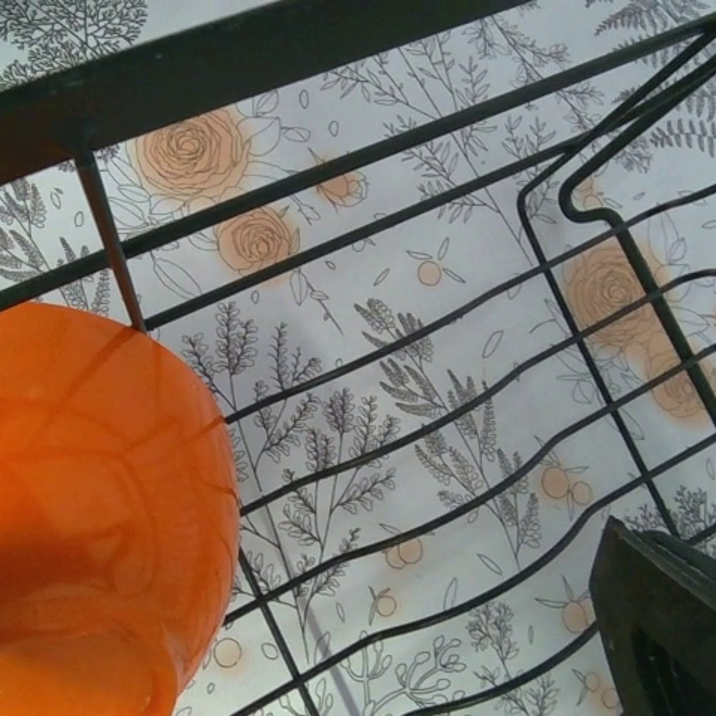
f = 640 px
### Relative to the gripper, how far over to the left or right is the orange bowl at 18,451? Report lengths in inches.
Looks like 1.9 inches left.

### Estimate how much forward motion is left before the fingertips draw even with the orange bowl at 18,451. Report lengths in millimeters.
Around 23 millimeters to go.

